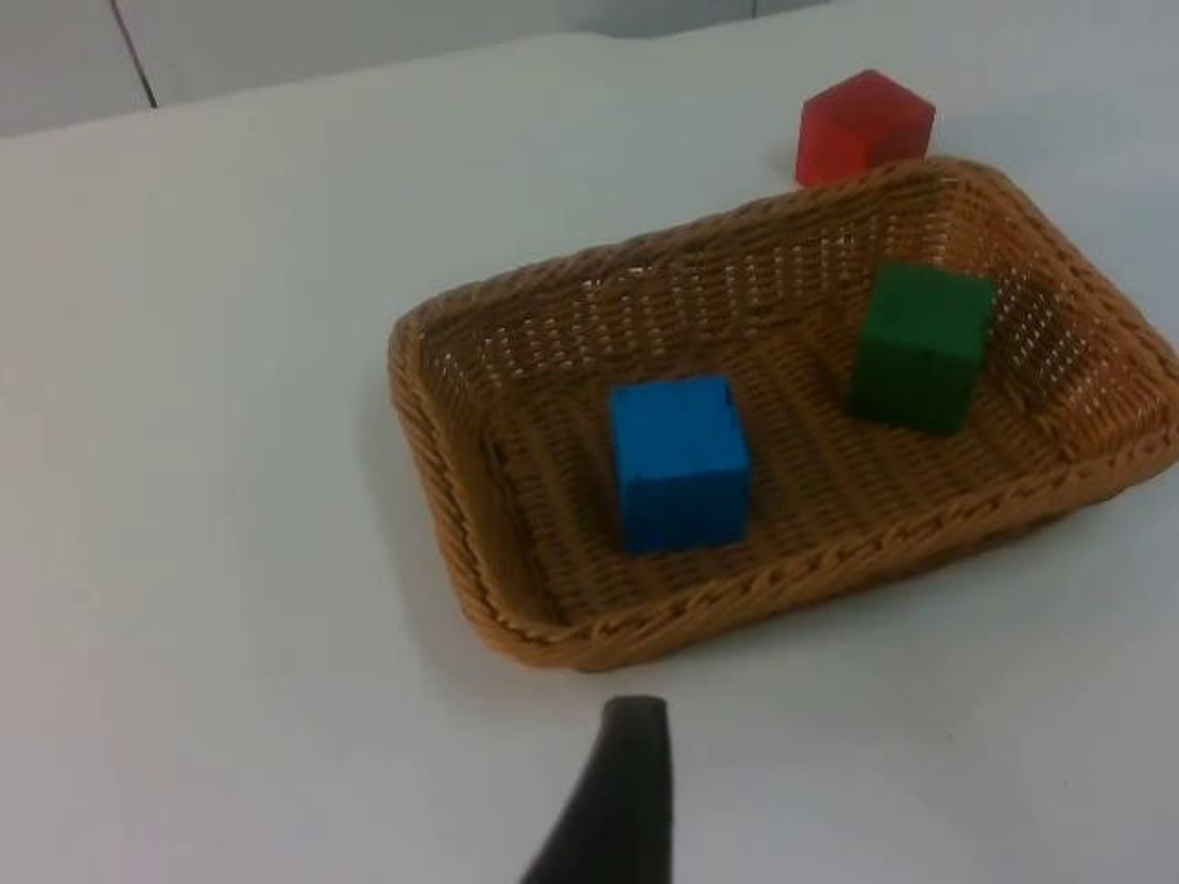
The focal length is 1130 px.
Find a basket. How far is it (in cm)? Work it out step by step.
Location: (415, 426)
Edges: (432, 517), (1094, 268)
Size in the image = √((1094 − 432)² + (517 − 268)²) = 707 px
True size ≈ 29.4 cm
Depth = focal length × true size ÷ size in the image = 1130 × 29.4 ÷ 707 = 47.0 cm
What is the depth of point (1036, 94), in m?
0.67
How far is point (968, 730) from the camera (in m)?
0.42
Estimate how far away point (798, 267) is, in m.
0.53
